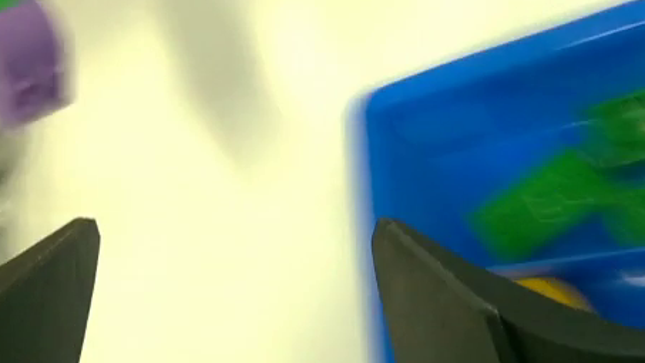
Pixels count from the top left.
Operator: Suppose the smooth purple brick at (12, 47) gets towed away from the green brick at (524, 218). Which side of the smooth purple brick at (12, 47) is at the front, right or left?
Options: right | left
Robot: left
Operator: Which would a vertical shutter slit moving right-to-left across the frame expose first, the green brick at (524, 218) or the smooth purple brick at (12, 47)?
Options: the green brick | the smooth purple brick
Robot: the green brick
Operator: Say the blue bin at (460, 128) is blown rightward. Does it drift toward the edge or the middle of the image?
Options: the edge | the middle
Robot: the edge
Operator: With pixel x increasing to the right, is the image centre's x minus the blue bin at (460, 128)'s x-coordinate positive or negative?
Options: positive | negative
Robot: negative
